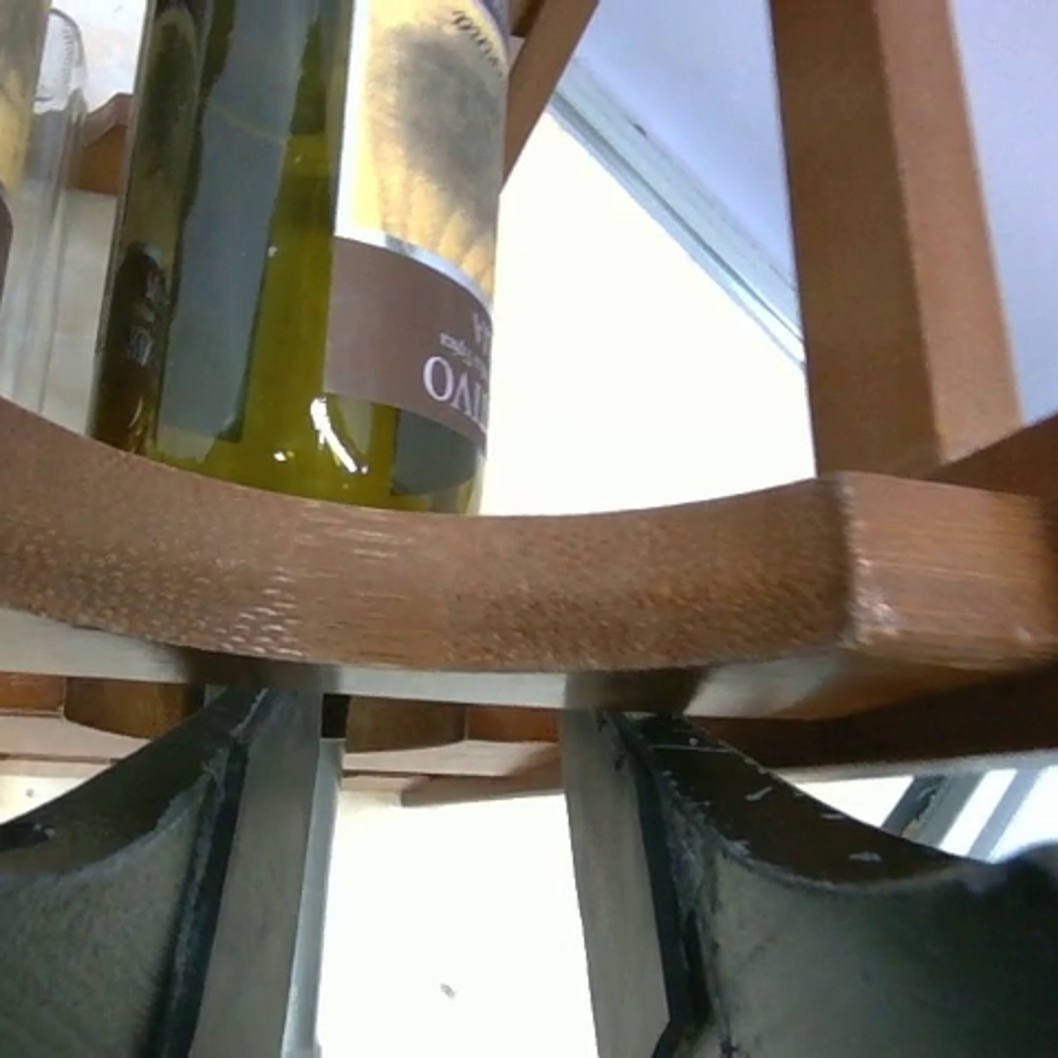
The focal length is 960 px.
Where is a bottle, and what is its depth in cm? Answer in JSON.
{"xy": [292, 380], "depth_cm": 14.7}
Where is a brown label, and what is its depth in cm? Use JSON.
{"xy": [422, 153], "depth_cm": 15.9}
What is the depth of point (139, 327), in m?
0.15
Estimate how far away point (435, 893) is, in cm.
31.2
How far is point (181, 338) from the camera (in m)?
0.15
